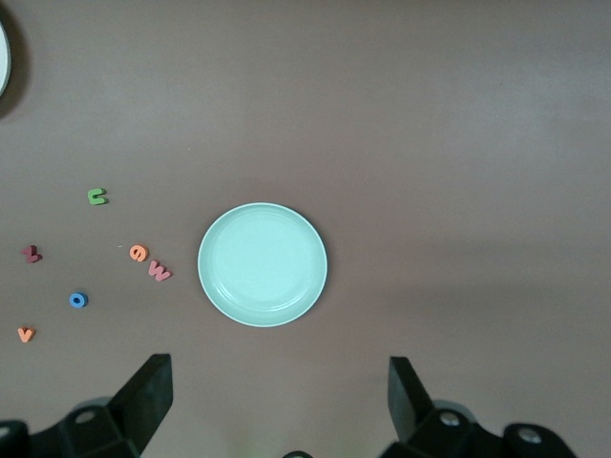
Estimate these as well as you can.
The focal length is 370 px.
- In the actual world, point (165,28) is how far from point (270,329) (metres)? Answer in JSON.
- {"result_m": 0.486}
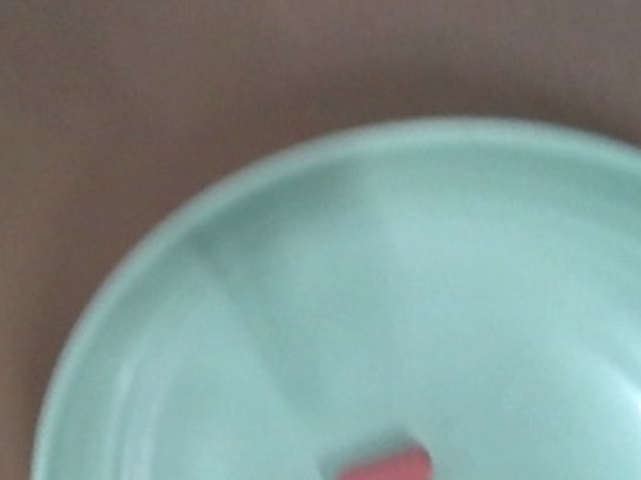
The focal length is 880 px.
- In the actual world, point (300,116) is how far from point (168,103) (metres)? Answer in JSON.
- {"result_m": 0.032}
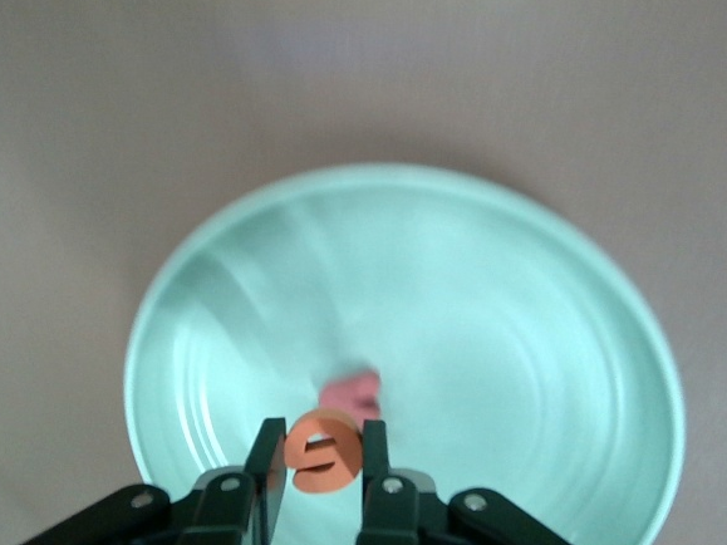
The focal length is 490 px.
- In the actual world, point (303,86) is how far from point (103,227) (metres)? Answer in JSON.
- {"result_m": 0.099}
